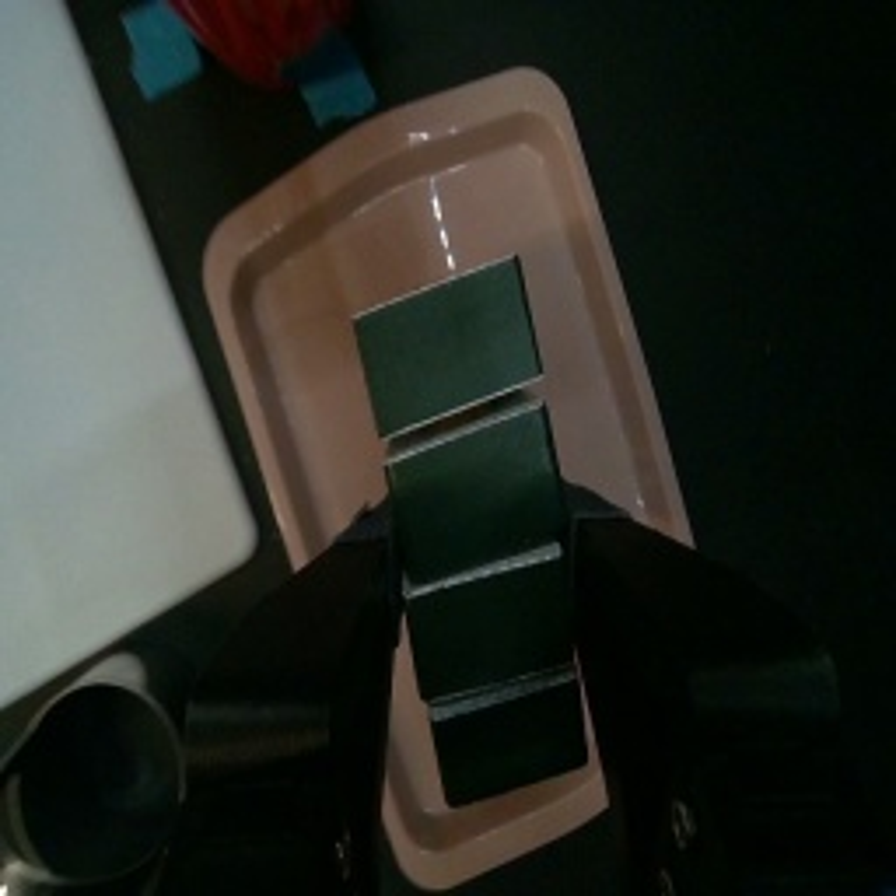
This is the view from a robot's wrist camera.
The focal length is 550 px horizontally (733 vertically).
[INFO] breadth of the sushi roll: 1.4 inches
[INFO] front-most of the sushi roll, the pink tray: The sushi roll
